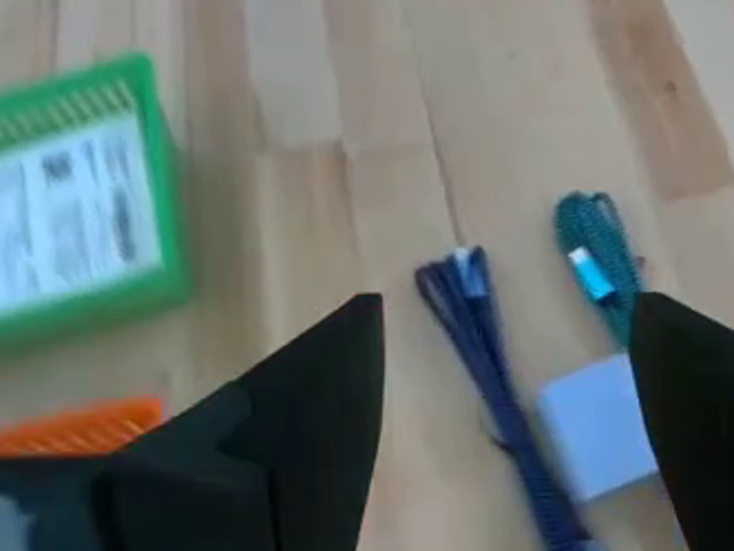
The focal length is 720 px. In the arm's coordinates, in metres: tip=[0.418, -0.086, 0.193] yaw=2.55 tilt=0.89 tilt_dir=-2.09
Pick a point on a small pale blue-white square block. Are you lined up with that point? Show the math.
Small pale blue-white square block: at (589, 406)
Going straight down, the gripper lands at: (523, 509)
Gap right in the image ≈ 0.026 m
Gap up in the image ≈ 0.032 m
Image right, in the arm's axes = (cos(yaw), sin(yaw)) = (cos(2.55), sin(2.55)) = (-0.830, 0.558)
Image up, in the arm's axes = (-sin(yaw), cos(yaw)) = (-0.558, -0.830)
Move = gap right * image right + gap up * image up = 0.026 * (-0.830, 0.558) + 0.032 * (-0.558, -0.830) = (-0.039, -0.012) m
New position = tip + move = (0.418, -0.086) + (-0.039, -0.012) = (0.379, -0.098) m
Distance to move = sqrt((-0.039)^2 + (-0.012)^2) = 0.041 m
Lined up (within 0.02 m)? 0.041 >= 0.02, so no
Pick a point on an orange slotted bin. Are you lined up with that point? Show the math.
Orange slotted bin: at (87, 430)
Going straight down, the gripper lands at: (523, 509)
Gap right in the image ≈ -0.154 m
Gap up in the image ≈ 0.021 m
Image right, in the arm's axes = (cos(yaw), sin(yaw)) = (cos(2.55), sin(2.55)) = (-0.830, 0.558)
Image up, in the arm's axes = (-sin(yaw), cos(yaw)) = (-0.558, -0.830)
Move = gap right * image right + gap up * image up = -0.154 * (-0.830, 0.558) + 0.021 * (-0.558, -0.830) = (0.116, -0.103) m
New position = tip + move = (0.418, -0.086) + (0.116, -0.103) = (0.534, -0.189) m
Distance to move = sqrt(0.116^2 + (-0.103)^2) = 0.155 m
Lined up (within 0.02 m)? 0.155 >= 0.02, so no
